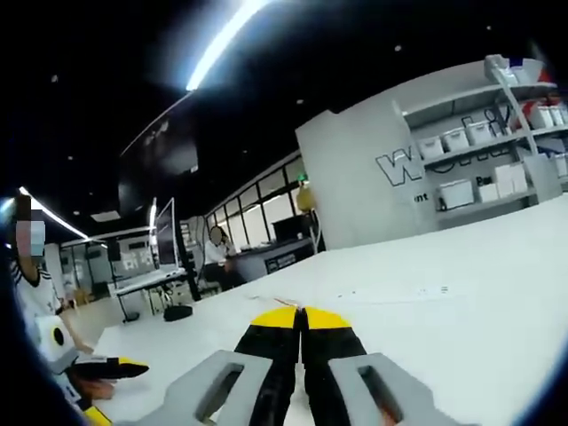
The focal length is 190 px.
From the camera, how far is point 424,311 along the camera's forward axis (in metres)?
0.215

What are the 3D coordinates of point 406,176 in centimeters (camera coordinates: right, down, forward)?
(148.2, -60.9, 213.7)

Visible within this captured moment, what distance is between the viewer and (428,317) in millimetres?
199

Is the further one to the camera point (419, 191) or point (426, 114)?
point (419, 191)

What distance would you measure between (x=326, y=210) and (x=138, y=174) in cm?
259.0

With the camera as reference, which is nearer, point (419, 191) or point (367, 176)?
point (419, 191)

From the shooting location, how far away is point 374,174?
7.895 ft

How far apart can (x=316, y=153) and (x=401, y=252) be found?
2583mm

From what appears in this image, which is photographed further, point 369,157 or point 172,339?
point 369,157

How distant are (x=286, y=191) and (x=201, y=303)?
371.3cm

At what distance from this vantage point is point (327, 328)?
0.079 meters

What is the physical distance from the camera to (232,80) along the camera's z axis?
167.3cm

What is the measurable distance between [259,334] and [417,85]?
3152 mm

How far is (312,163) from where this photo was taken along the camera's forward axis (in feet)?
9.617

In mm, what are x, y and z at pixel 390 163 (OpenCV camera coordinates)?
(1300, -793, 2244)

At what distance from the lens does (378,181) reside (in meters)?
2.383

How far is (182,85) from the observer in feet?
4.627
